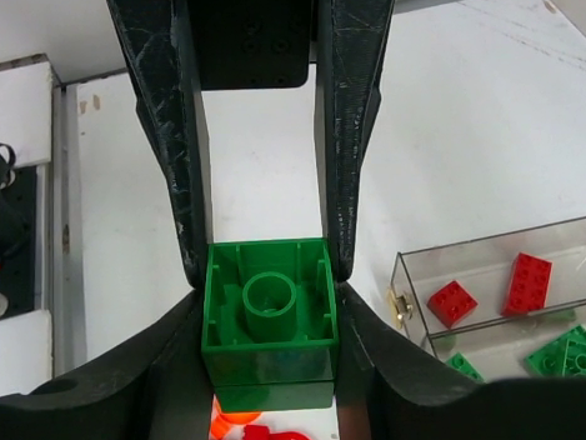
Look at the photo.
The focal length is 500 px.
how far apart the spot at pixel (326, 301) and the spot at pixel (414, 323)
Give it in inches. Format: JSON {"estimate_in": 12.3}
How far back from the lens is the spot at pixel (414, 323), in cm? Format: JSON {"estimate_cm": 41.6}
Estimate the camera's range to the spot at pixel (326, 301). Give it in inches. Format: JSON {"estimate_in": 5.0}
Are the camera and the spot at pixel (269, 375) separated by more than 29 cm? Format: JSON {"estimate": false}
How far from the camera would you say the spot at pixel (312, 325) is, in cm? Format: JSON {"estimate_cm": 12.8}
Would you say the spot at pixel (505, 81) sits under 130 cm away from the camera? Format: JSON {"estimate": true}
